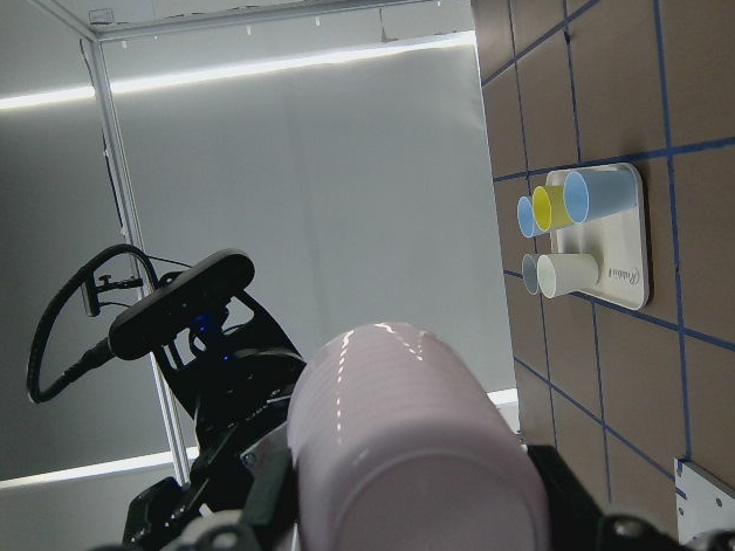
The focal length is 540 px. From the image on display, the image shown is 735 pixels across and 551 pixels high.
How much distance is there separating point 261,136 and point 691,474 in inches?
71.14

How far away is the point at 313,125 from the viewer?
83.24 inches

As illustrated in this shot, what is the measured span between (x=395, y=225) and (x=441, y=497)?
2101 millimetres

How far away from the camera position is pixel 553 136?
102.0cm

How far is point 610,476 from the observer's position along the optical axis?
100.9 centimetres

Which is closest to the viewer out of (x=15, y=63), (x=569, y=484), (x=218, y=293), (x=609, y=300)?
(x=569, y=484)

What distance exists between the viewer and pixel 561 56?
94.0 centimetres

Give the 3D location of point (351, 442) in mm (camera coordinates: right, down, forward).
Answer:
(-3, 36, 118)

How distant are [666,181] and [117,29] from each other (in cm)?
122.3

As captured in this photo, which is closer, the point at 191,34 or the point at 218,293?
the point at 218,293

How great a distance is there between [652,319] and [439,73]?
5.120ft

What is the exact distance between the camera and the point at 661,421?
814 millimetres

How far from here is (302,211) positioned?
2.169 m

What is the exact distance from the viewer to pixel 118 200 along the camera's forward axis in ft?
4.328

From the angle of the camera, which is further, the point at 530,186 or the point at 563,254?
the point at 530,186

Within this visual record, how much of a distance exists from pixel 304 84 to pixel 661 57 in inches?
63.01

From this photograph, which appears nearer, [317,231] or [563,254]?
[563,254]

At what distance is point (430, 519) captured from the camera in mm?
114

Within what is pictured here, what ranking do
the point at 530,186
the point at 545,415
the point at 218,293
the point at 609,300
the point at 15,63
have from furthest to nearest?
the point at 15,63
the point at 545,415
the point at 530,186
the point at 609,300
the point at 218,293

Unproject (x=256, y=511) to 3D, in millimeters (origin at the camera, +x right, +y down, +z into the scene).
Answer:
(-24, 52, 120)

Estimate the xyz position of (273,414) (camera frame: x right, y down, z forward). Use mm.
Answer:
(-46, 69, 269)

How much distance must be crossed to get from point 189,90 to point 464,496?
2215 mm

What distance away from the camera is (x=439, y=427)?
11.5 centimetres
